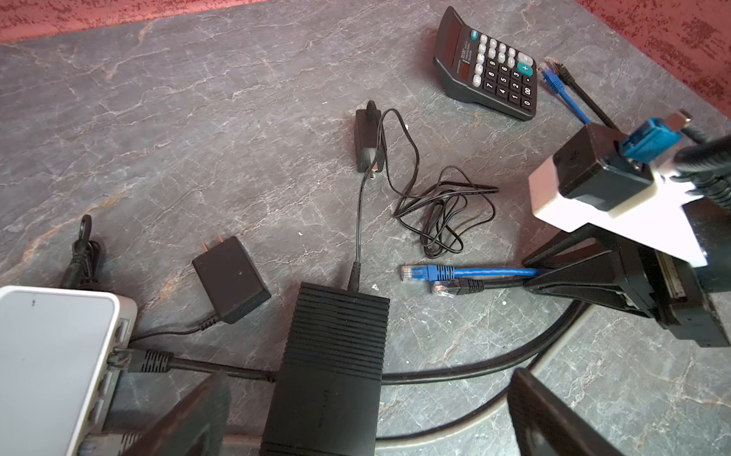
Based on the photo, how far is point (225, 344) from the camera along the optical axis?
21.7 centimetres

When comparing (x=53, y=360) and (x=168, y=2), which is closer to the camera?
(x=53, y=360)

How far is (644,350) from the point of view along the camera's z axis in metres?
0.246

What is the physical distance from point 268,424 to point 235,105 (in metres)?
0.292

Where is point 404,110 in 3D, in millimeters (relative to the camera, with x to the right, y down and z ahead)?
(47, -132, 345)

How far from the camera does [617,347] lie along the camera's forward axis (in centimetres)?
24.5

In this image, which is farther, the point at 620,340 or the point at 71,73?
the point at 71,73

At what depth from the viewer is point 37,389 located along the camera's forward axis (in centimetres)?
16.9

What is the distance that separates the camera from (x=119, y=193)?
26.1cm

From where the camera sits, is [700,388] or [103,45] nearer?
[700,388]

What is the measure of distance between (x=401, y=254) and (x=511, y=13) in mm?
462

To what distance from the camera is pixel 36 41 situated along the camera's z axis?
1.093 ft

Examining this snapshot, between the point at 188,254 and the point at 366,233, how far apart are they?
0.151 metres

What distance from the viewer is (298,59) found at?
14.40 inches

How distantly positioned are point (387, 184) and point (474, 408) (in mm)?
193

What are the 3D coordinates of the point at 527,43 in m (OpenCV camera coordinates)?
(0.249, -0.264, 0.436)

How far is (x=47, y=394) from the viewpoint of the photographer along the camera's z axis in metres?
0.169
